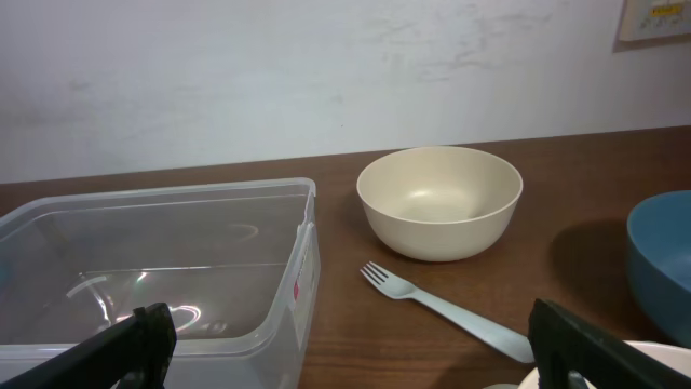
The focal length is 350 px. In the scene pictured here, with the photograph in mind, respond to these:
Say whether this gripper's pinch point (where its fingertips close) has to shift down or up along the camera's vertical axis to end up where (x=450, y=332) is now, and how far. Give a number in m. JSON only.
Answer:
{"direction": "down", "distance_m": 0.076}

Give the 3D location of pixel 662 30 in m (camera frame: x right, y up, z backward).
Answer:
(0.492, 0.249, -0.535)

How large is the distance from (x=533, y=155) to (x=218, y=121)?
0.542 metres

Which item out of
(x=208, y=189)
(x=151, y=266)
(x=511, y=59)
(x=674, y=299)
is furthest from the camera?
(x=511, y=59)

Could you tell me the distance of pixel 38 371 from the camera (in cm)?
6.2

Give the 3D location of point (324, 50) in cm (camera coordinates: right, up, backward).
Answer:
(-3.0, 23.6, -57.7)

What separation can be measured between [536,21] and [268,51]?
1.407 feet

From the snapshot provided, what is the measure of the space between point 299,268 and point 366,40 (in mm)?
448

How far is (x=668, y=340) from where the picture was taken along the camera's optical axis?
252 mm

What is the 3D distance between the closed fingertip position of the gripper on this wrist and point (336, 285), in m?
0.252

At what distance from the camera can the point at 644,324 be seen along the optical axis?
0.873 ft

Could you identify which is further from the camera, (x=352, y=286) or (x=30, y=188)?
(x=30, y=188)

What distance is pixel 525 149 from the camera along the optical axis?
1.845ft

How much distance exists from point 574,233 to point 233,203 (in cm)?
35.7

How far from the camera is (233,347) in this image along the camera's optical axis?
18.5cm

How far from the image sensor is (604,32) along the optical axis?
544 mm

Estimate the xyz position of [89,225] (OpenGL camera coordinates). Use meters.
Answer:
(-0.277, -0.035, -0.379)

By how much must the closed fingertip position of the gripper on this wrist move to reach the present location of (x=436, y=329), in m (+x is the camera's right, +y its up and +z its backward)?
(0.077, -0.076, -0.189)

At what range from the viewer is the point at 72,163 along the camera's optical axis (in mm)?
707

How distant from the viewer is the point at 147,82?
619 millimetres

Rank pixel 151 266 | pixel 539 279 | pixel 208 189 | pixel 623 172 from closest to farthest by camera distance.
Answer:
pixel 539 279 < pixel 208 189 < pixel 151 266 < pixel 623 172

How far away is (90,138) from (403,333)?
70.6cm

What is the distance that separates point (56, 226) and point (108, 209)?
0.235 feet

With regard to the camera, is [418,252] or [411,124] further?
[411,124]

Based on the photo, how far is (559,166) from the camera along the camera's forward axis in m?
0.501

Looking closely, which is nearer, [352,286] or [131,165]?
[352,286]

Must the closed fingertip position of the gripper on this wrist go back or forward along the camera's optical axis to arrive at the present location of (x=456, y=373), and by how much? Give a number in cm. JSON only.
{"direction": "forward", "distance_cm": 15.5}
